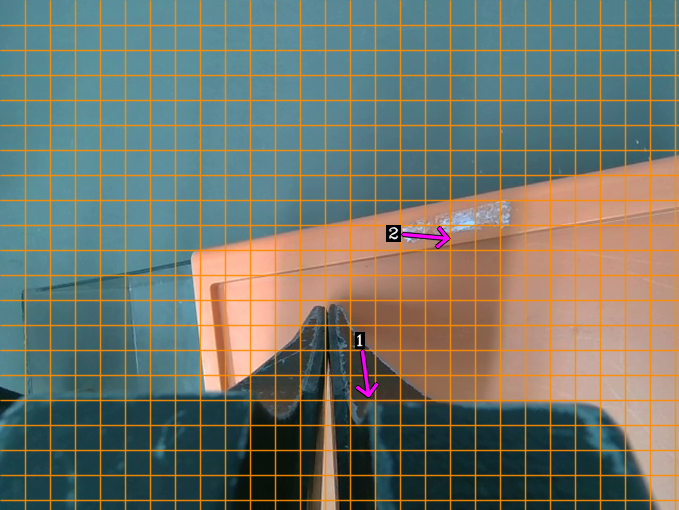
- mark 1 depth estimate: 7.6 cm
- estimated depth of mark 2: 13.5 cm
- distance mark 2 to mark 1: 7.3 cm
